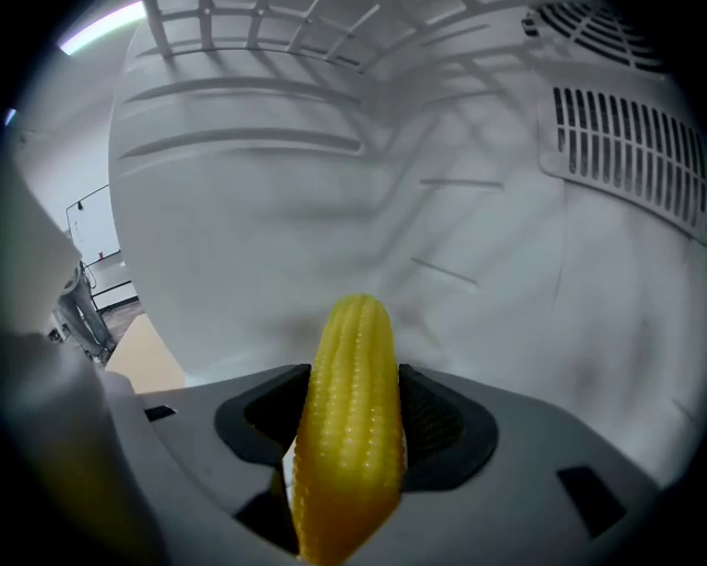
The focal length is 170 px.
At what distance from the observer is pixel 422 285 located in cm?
12.7

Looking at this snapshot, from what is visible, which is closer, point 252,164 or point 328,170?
point 252,164

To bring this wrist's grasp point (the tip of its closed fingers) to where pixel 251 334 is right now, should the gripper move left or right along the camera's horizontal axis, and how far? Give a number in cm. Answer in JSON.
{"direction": "left", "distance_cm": 7.9}

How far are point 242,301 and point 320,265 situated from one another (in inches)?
2.68

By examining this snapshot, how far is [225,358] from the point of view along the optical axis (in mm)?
113

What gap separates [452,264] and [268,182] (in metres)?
0.14

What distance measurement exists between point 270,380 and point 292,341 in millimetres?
74

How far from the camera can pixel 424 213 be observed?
0.11m

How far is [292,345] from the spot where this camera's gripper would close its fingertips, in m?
0.06

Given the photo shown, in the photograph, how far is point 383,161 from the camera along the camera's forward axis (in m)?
0.12

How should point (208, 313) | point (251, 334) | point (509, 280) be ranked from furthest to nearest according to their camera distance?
point (251, 334) → point (208, 313) → point (509, 280)

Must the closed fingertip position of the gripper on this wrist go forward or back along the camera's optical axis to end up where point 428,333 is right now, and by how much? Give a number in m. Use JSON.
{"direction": "forward", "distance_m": 0.024}

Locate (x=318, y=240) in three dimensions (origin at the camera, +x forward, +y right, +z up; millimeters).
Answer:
(129, -29, 34)

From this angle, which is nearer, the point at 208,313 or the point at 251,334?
the point at 208,313

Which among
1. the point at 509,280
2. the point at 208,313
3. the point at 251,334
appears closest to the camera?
the point at 509,280

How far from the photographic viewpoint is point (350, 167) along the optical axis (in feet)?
0.39

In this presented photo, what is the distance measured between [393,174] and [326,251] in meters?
0.09

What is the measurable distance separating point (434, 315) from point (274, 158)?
0.16 m

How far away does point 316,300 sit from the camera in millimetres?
147

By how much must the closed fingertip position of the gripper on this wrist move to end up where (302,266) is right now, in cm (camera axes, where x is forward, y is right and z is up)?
(2.3, -3.5, 6.6)

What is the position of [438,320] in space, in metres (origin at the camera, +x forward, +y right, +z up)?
(0.121, 0.064, -0.029)

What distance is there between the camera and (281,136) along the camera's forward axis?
0.279 feet

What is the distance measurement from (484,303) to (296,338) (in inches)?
5.82

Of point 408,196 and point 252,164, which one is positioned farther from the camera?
point 408,196

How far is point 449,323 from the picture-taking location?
11.3 centimetres

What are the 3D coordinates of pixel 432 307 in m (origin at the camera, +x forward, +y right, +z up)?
(0.123, 0.060, -0.019)

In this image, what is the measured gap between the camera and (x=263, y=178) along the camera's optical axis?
0.09 metres
